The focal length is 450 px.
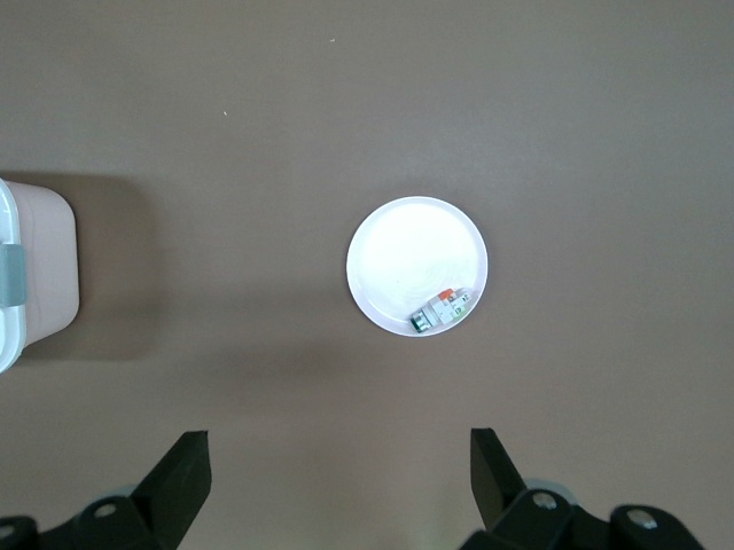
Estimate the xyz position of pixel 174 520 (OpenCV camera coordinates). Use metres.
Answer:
(-0.054, 0.068, 0.122)

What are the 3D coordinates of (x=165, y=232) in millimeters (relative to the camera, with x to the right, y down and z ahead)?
(-277, -61, 601)

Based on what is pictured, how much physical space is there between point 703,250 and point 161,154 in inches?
28.83

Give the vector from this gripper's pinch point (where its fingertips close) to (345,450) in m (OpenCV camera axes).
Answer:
(-0.023, 0.190, 0.471)

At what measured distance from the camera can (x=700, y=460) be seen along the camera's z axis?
622 millimetres

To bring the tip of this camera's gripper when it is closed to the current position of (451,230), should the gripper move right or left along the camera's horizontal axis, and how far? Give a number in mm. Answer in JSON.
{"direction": "right", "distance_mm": 118}

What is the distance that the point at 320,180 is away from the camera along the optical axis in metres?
0.586

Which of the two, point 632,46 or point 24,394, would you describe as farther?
point 24,394

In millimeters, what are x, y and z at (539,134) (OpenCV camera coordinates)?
(220, -184, 570)

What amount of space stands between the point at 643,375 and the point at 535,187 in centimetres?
30.2

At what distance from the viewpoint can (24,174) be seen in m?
0.596

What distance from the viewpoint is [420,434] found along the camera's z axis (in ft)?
2.062

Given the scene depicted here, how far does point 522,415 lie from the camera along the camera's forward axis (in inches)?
24.41

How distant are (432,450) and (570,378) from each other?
0.713ft

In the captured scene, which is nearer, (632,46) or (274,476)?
(632,46)

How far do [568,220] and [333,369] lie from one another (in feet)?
1.231

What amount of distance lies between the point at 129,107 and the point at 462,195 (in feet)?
1.494

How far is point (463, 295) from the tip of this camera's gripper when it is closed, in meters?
0.435

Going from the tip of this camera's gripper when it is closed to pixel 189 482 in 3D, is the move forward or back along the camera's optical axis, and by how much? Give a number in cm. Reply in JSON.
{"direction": "back", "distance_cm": 3.2}

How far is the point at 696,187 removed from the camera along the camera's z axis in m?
0.573

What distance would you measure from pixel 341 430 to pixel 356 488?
0.093m

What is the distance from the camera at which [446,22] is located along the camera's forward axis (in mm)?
556

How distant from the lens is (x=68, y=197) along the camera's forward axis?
0.598m

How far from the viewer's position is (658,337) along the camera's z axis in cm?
60.0
